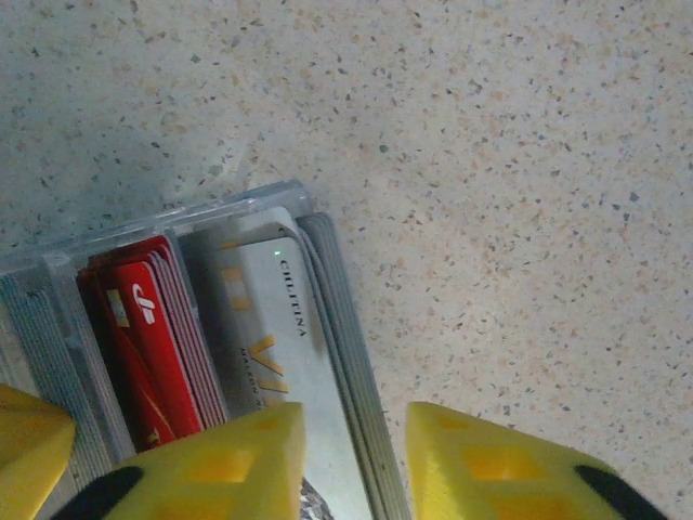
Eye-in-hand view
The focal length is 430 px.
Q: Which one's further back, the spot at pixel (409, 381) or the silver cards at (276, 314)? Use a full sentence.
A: Comparing the silver cards at (276, 314) and the spot at pixel (409, 381), the more distant object is the spot at pixel (409, 381).
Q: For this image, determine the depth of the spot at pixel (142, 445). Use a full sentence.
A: The distance between the lens and the spot at pixel (142, 445) is 5.0 inches.
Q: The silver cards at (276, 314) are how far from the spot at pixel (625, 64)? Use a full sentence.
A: The vector from the spot at pixel (625, 64) to the silver cards at (276, 314) has a length of 6.9 inches.
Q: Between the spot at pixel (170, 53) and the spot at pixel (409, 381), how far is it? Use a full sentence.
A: The actual distance between the spot at pixel (409, 381) and the spot at pixel (170, 53) is close to 6.0 inches.
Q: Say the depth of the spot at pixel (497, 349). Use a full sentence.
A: The depth at the spot at pixel (497, 349) is 7.0 inches.
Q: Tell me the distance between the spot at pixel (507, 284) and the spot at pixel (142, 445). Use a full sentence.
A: The distance from the spot at pixel (507, 284) to the spot at pixel (142, 445) is 5.7 inches.
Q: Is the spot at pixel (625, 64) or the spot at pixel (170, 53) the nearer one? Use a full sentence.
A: For the spot at pixel (625, 64) versus the spot at pixel (170, 53), closer to the camera is the spot at pixel (170, 53).
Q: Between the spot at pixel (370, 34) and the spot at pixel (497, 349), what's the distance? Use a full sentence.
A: The 3D distance between the spot at pixel (370, 34) and the spot at pixel (497, 349) comes to 5.3 inches.
